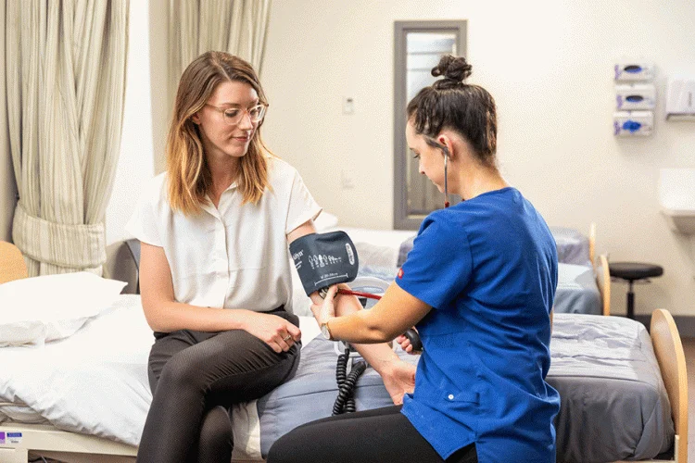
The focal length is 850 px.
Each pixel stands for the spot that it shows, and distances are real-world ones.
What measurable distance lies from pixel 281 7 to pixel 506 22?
57.9 inches

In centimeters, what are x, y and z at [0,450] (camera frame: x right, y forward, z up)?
(-95, 233, -60)

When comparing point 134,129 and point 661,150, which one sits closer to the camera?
point 134,129

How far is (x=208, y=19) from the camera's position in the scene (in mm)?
3867

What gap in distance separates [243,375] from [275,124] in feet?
12.6

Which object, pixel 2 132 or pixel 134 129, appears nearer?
pixel 2 132

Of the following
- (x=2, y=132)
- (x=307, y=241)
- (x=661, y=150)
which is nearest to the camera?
(x=307, y=241)

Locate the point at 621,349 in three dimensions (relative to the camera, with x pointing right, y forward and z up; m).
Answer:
(0.79, 2.44, -0.34)

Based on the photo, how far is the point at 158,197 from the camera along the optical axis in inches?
85.4

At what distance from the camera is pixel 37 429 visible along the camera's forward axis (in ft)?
7.64

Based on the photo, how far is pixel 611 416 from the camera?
206 cm

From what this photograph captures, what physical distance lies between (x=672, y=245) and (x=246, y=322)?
13.0ft

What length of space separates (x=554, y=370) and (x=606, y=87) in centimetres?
361

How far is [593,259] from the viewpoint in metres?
4.54

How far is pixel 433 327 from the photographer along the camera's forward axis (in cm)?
165

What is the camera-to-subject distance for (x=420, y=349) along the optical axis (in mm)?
1823

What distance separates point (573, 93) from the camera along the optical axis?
5.38m

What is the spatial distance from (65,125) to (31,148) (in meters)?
0.15

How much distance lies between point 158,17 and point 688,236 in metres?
3.45

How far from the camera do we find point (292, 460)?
1706mm

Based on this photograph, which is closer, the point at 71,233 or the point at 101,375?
the point at 101,375

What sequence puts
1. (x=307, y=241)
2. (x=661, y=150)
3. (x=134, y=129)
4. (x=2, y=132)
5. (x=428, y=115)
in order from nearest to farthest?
(x=428, y=115) < (x=307, y=241) < (x=2, y=132) < (x=134, y=129) < (x=661, y=150)

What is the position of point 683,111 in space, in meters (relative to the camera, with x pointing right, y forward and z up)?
(2.04, 5.16, 0.73)
